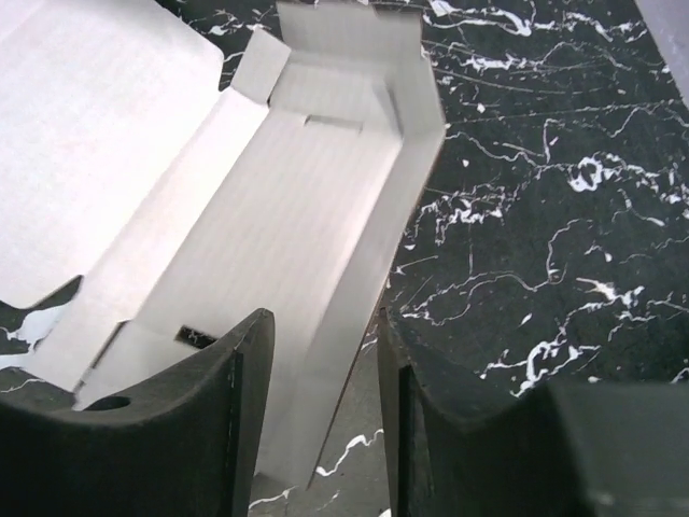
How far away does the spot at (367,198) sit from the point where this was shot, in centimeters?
21.3 centimeters
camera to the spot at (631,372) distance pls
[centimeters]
29.8 centimeters
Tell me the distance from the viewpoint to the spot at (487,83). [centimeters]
32.4 centimeters
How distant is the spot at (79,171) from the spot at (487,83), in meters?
0.261 meters
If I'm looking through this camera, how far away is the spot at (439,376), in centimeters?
8.8 centimeters
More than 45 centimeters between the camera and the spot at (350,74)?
no
